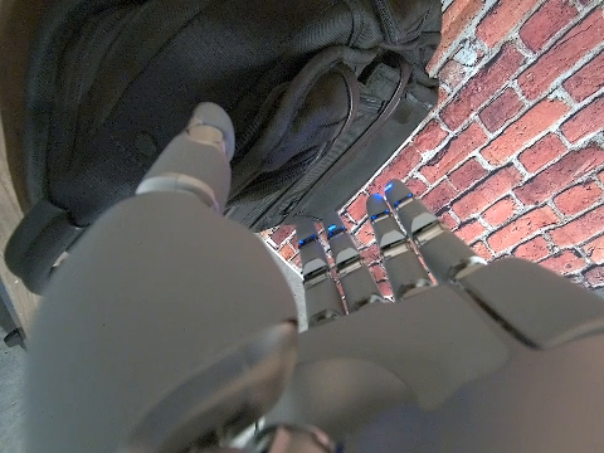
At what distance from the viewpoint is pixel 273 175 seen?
19.0 centimetres

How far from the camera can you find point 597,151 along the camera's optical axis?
0.549m

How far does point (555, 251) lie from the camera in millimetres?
677

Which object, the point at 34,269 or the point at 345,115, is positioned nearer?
the point at 34,269

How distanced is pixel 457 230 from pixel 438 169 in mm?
189

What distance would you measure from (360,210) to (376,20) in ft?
2.337

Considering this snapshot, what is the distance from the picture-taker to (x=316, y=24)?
0.574 feet

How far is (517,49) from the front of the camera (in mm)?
550

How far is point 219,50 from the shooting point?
14.9 centimetres

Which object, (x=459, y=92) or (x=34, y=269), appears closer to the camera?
(x=34, y=269)

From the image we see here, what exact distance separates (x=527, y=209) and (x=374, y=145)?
1.760ft

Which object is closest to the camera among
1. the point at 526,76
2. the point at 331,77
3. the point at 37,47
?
the point at 37,47

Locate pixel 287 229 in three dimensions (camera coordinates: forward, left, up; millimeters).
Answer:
(1209, 55, -13)

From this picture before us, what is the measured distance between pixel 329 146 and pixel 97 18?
14.4 centimetres

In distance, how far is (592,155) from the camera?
55.6 centimetres

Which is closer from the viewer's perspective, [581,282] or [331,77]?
[331,77]

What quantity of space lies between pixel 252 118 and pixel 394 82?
0.208m

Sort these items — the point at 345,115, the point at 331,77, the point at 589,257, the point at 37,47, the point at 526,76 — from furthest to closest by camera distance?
the point at 589,257, the point at 526,76, the point at 345,115, the point at 331,77, the point at 37,47

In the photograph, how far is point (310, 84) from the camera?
0.574 feet

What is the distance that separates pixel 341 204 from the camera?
0.508 metres

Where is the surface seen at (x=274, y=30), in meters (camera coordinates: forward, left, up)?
(0.161, 0.014, 0.100)

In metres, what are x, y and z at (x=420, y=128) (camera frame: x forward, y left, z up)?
(0.722, -0.321, 0.240)

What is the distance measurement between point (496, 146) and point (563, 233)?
27.7 centimetres
